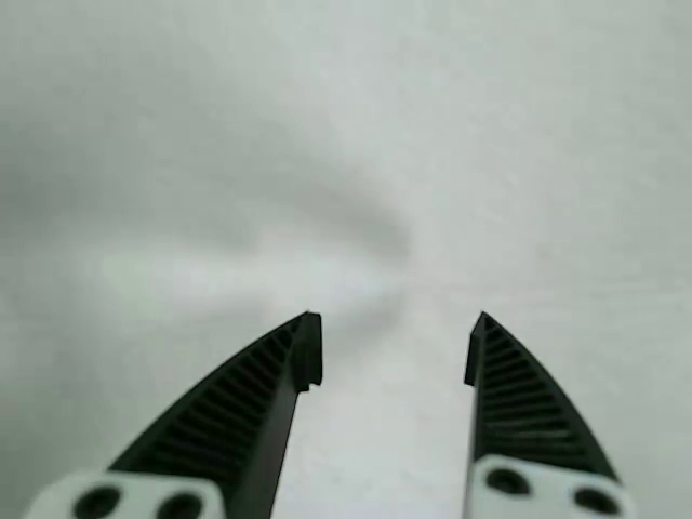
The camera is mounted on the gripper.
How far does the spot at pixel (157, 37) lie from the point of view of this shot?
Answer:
11.4 centimeters
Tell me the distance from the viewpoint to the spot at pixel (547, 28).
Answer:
11.4 centimeters
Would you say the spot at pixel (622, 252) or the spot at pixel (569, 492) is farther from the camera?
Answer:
the spot at pixel (622, 252)
